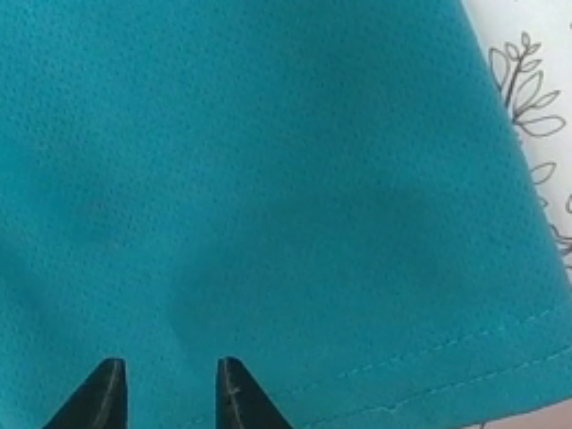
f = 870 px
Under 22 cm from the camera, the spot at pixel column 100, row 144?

Yes.

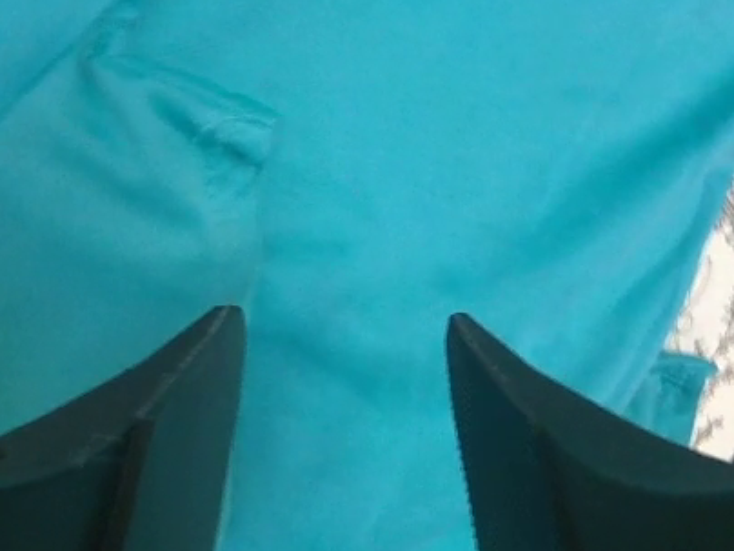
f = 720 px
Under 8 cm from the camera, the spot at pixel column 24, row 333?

No.

